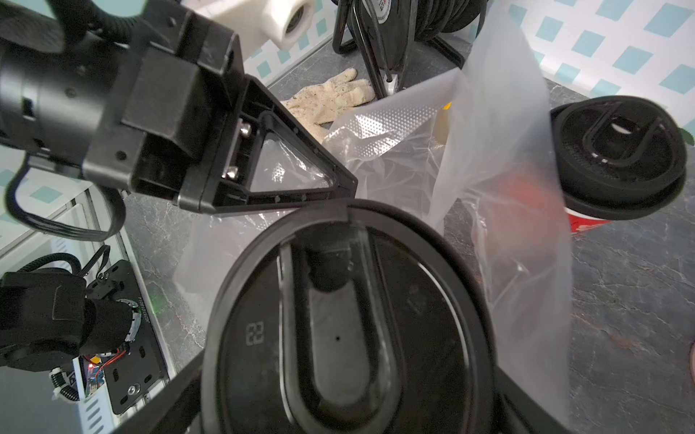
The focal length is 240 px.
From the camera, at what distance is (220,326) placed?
6.8 centimetres

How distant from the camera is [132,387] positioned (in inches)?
12.44

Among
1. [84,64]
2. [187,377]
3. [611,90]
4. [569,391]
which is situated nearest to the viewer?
[187,377]

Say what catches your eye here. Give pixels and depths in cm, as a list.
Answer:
- printed cup (616, 150): 16.1 cm

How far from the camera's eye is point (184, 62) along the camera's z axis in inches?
3.46

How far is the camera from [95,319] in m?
0.298

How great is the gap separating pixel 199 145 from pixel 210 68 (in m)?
0.031

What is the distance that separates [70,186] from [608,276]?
0.871 meters

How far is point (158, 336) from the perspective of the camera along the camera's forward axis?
0.347 meters

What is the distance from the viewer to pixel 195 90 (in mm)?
91

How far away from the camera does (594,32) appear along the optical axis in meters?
0.366

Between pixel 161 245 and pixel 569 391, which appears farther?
pixel 161 245

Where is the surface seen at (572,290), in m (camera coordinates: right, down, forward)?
(0.272, 0.088, 0.285)

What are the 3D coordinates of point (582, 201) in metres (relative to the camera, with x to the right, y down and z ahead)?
(0.160, -0.005, 0.161)

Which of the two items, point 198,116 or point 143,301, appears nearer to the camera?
point 198,116

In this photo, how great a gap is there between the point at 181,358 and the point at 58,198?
16.52 inches

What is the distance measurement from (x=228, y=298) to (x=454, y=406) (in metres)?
0.066

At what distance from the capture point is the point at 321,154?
144mm
